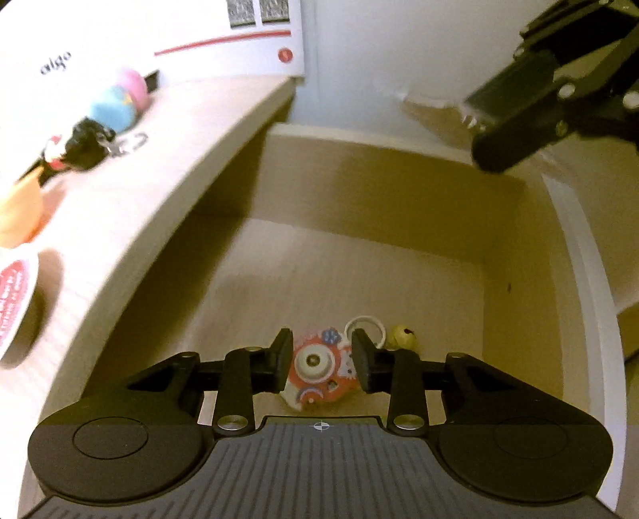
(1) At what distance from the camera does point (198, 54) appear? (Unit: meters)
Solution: Somewhere near 0.180m.
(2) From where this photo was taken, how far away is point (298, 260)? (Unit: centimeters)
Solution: 21.6cm.
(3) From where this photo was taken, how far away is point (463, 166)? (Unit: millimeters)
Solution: About 153mm from the camera.
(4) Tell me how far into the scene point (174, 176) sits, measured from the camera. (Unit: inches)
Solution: Looks like 4.7in.
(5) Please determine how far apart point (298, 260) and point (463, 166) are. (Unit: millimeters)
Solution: The distance is about 130mm.
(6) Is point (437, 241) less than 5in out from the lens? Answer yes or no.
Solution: No
